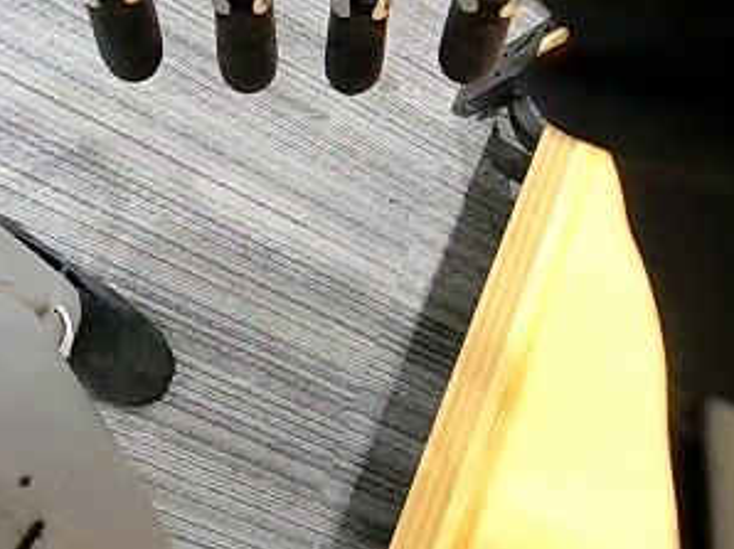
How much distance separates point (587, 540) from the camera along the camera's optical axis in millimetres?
446

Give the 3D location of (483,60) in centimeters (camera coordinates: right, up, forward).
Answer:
(2.5, 4.5, 15.6)

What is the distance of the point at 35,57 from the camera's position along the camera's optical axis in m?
0.520

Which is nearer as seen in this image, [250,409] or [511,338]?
[511,338]

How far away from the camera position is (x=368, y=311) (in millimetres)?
621

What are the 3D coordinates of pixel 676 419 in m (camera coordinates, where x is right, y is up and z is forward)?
(0.030, -0.014, 0.079)

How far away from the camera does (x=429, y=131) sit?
656 millimetres

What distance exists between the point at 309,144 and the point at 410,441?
0.861 ft

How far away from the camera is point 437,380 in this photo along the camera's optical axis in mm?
648

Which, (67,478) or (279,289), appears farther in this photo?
(279,289)

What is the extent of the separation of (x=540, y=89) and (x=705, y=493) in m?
0.043

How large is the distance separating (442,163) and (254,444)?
287 mm

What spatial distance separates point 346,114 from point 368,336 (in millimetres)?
189

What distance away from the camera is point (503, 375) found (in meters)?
0.440

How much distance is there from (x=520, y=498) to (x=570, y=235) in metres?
0.155

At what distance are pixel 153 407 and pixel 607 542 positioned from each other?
0.314 metres

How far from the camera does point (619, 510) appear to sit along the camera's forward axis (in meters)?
0.455

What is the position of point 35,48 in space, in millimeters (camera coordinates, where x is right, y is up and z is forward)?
(-249, 170, 520)

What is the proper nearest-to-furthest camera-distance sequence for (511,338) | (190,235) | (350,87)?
1. (350,87)
2. (511,338)
3. (190,235)

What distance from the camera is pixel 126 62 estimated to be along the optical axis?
16.1 cm

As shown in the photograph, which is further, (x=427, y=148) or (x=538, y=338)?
(x=427, y=148)

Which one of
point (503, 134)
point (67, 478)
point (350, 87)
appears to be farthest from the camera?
point (503, 134)

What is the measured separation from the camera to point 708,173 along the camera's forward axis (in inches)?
2.20
